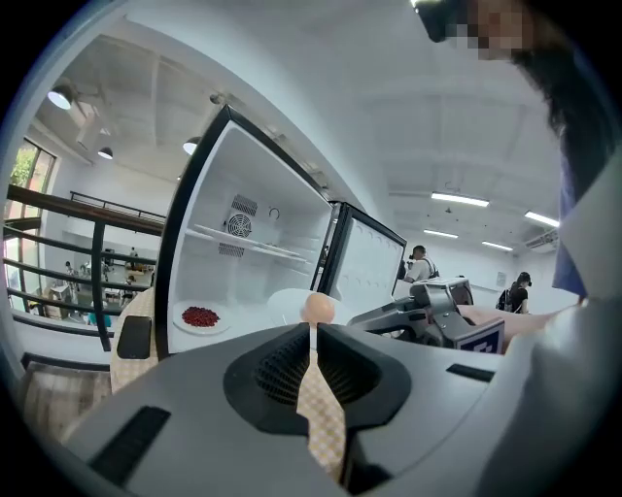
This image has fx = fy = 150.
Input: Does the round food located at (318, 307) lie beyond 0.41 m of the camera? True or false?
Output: False.
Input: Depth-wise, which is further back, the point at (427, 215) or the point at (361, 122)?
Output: The point at (427, 215).
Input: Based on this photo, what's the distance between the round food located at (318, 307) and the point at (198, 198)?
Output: 0.406 m.
